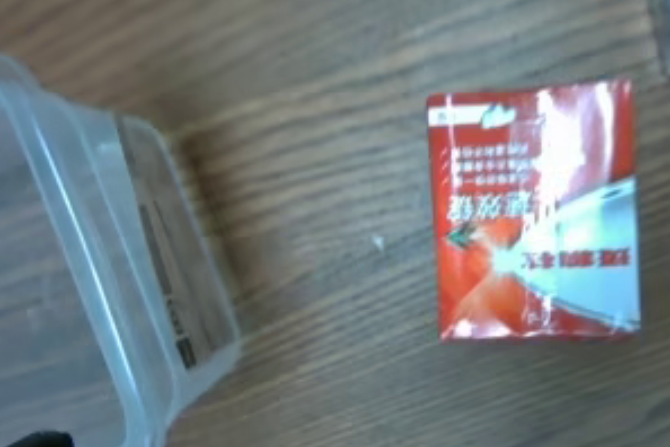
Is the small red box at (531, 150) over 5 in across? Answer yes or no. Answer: No.
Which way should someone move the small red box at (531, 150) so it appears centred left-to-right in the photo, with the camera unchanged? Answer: Left.
